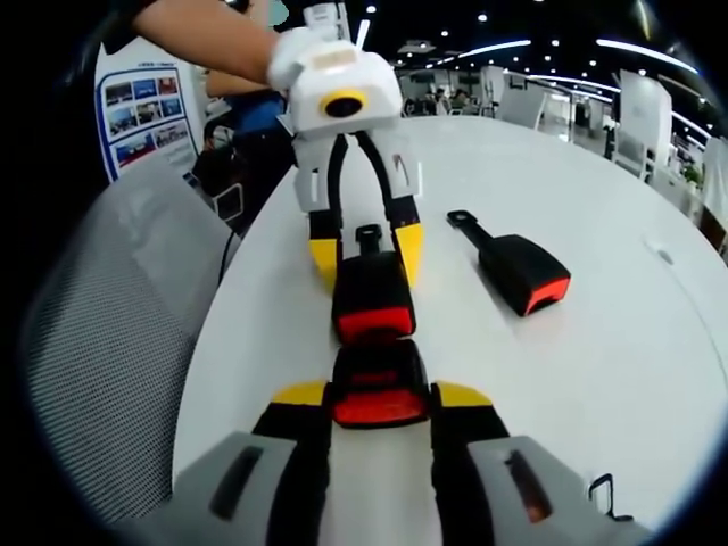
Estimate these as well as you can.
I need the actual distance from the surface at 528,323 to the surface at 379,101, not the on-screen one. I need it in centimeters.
about 18 centimeters
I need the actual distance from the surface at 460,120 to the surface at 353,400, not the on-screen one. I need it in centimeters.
about 143 centimeters
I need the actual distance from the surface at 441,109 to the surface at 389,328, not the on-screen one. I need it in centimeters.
about 637 centimeters
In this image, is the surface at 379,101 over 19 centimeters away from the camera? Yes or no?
no
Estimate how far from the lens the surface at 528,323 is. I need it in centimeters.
about 14 centimeters
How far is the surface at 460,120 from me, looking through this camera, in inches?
about 42 inches
